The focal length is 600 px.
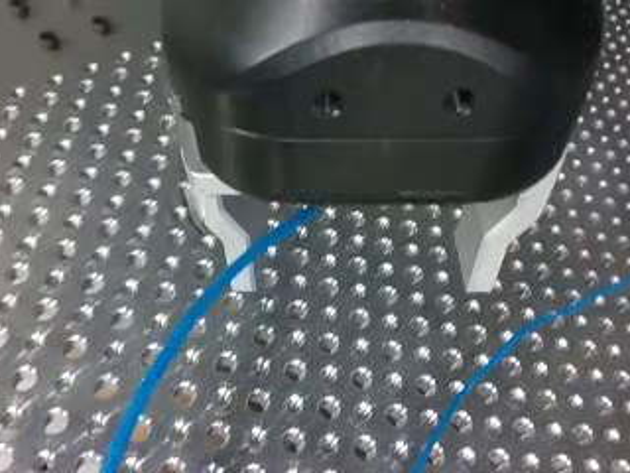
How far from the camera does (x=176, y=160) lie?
292mm

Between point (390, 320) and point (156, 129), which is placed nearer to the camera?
point (390, 320)

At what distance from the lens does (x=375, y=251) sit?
288 mm

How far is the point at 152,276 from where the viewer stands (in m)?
0.251

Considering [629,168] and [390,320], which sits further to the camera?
[629,168]

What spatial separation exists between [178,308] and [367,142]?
177 mm

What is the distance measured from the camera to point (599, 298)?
0.306m

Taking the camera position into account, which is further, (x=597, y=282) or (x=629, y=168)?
(x=629, y=168)

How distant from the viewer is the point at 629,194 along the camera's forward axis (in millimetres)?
363

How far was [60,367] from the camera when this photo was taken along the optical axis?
0.219 metres

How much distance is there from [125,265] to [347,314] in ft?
0.320

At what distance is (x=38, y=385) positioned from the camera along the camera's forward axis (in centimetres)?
21.4

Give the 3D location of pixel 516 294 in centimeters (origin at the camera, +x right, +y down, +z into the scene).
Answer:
(9.9, 2.9, 29.4)

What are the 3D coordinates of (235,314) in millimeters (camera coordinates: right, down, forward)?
(-33, 33, 250)

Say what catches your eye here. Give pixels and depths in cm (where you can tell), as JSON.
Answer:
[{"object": "blue cable", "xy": [186, 322]}, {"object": "table", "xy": [8, 296], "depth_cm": 23.0}]

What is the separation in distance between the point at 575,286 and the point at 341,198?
0.821 feet

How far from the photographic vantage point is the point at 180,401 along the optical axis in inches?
8.77

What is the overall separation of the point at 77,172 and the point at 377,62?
0.230 meters
